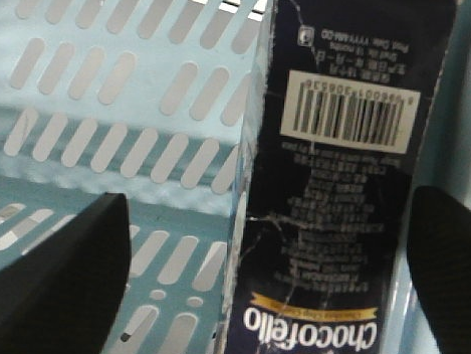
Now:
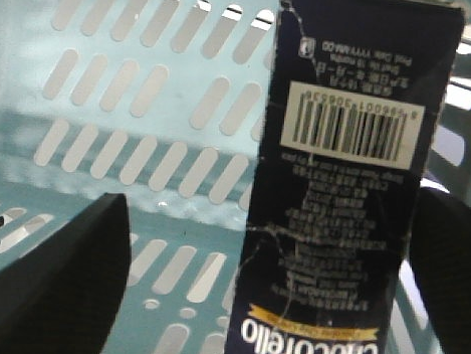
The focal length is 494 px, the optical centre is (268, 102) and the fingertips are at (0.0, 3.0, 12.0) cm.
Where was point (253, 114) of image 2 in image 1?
[223, 98]
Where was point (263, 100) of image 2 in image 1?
[234, 84]
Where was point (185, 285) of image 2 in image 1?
[156, 267]
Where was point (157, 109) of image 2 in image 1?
[125, 96]
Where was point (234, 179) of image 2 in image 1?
[206, 163]
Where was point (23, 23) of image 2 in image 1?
out of view
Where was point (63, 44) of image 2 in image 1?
[29, 33]
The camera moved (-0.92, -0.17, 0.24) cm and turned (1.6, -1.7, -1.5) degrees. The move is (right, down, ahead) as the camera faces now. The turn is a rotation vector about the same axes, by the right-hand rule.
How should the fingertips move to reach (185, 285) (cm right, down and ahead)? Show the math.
In image 1: (156, 267)
Lens distortion: small
With the camera's turn undone = (156, 267) rotated by (-1.6, 1.7, 1.5) degrees = (166, 279)
Disparity in x = 166 - 185 = -19 px
Pixels from centre = 166 - 268 = -102 px
Depth = (focal length * move right - pixels from centre * move ahead) / disparity = (494 * (-0.92) - (-102) * 0.24) / (-19) = (-454.48 - (-24.48)) / (-19) = -430 / (-19) = 22.6 cm
Right of the camera = (x - centre x) * depth / focal length = (185 - 268) * 22.6 / 494 = -3.8 cm
Down from the camera = (y - centre y) * depth / focal length = (285 - 102) * 22.6 / 494 = 8.4 cm
From the fingertips = (right, down, depth) - fingertips = (-3.8, 8.4, 22.6) - (0.0, 3.0, 12.0) = (-3.8, 5.4, 10.6) cm
Would closing now pinch that exact spot? no
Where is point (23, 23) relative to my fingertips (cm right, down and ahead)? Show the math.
In image 1: out of view, so can't triangulate
Depth ≈ 28.7 cm
Right of the camera = (x - centre x) * depth / focal length = (23 - 268) * 28.7 / 494 = -14.2 cm
Down from the camera = (y - centre y) * depth / focal length = (23 - 102) * 28.7 / 494 = -4.6 cm
From the fingertips = (right, down, depth) - fingertips = (-14.2, -4.6, 28.7) - (0.0, 3.0, 12.0) = (-14.2, -7.6, 16.7) cm
Would closing now pinch that exact spot? no
